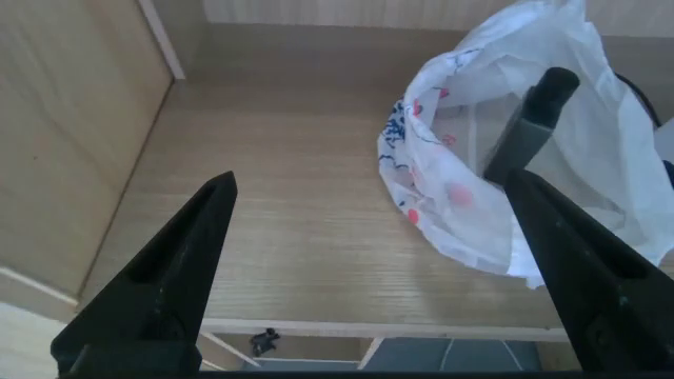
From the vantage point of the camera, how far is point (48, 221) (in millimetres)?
274

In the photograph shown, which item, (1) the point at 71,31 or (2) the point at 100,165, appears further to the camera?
(2) the point at 100,165

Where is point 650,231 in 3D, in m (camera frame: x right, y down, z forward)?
(0.258, 0.030, 0.288)

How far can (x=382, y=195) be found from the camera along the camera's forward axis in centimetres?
37.1

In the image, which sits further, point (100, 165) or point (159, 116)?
point (159, 116)

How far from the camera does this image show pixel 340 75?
0.48 meters

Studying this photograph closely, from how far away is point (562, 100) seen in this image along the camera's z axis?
299mm

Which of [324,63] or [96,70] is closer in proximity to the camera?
[96,70]

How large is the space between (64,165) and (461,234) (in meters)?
0.34

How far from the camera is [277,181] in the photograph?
0.38 metres

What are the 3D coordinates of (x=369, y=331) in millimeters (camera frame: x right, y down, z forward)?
(28, 122, 311)

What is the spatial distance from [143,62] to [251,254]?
257mm

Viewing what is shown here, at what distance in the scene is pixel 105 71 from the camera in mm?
331

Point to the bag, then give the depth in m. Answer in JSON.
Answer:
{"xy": [462, 200], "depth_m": 0.299}

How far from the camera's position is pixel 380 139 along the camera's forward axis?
1.271 ft

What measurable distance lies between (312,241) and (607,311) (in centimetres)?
27.7

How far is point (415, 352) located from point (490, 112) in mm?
680

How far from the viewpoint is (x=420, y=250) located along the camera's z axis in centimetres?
33.9
